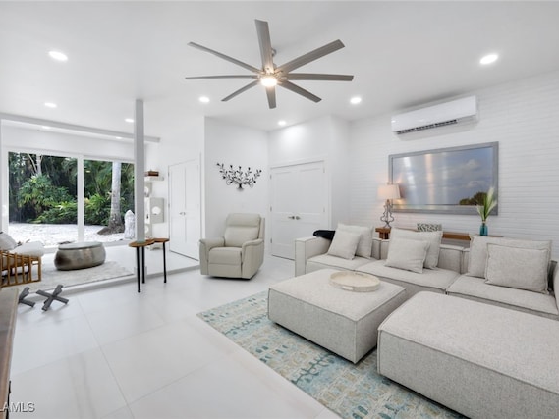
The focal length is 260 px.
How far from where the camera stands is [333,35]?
7.90 feet

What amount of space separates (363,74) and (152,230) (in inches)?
234

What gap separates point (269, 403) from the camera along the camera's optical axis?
154cm

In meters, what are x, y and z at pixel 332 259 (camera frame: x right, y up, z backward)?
(0.70, -0.66, -3.40)

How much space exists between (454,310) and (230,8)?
9.45 feet

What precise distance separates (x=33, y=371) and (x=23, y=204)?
16.9ft

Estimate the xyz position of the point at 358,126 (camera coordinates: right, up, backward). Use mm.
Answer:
(1488, 1581, -4882)

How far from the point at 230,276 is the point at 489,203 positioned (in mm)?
3671

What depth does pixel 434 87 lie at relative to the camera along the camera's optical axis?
3525 millimetres

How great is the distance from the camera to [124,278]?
378 centimetres

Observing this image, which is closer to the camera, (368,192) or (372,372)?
(372,372)

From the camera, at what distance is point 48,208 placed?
565 cm

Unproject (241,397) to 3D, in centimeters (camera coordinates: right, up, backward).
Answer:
(-23, -115, -158)

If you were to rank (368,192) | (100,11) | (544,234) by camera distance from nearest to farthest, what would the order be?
(100,11) → (544,234) → (368,192)

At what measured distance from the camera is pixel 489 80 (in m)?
3.33

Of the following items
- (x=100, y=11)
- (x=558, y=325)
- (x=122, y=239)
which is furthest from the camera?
(x=122, y=239)

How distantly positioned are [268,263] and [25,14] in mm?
4310

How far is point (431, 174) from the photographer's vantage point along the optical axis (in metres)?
4.00

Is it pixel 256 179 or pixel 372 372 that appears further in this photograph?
pixel 256 179

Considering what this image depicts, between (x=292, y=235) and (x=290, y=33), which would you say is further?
(x=292, y=235)

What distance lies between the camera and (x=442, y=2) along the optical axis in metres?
2.03

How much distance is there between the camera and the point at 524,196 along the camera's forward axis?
3294 millimetres

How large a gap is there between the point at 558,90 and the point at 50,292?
21.7 ft
